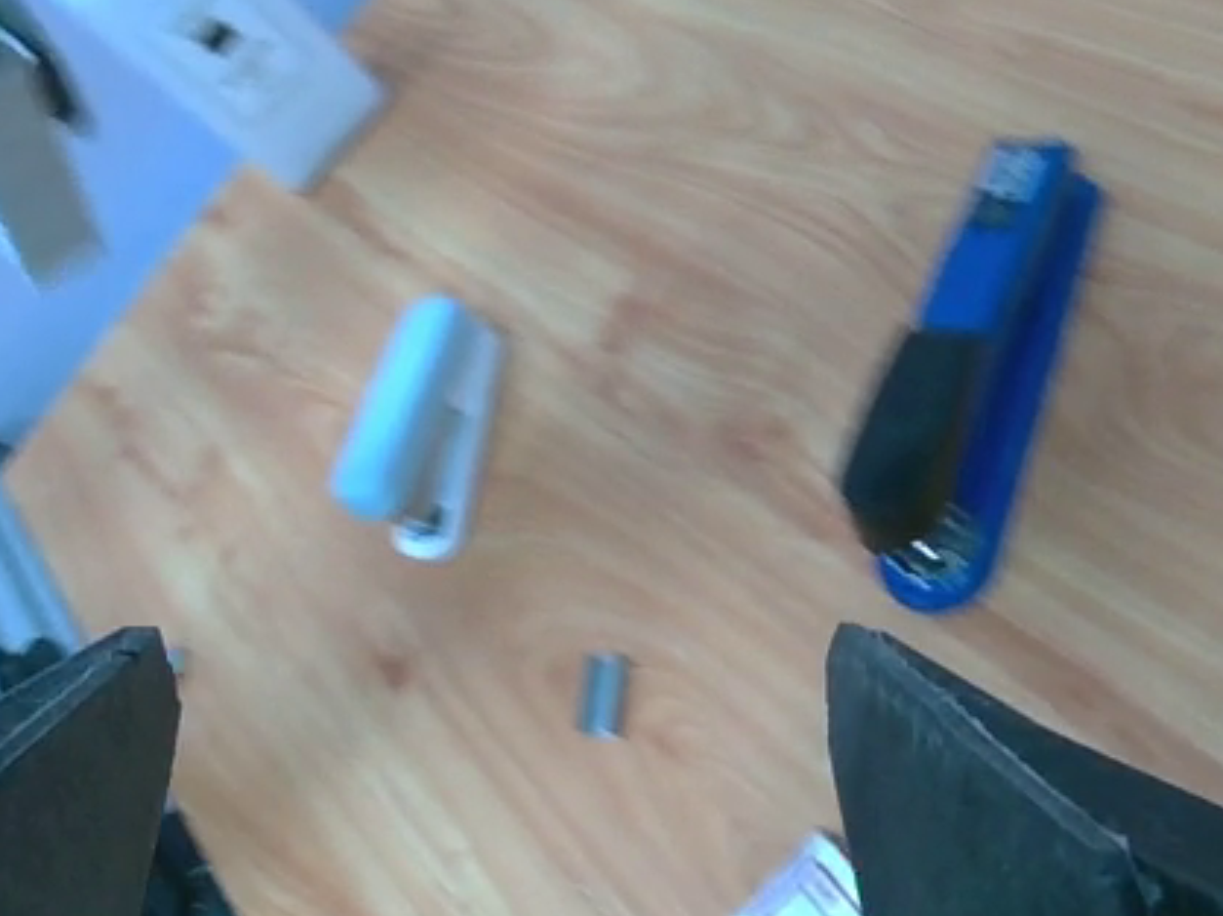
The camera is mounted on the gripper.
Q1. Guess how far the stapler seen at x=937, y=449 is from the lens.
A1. ~34.8 centimeters

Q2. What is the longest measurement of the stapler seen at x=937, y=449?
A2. ~14.7 centimeters

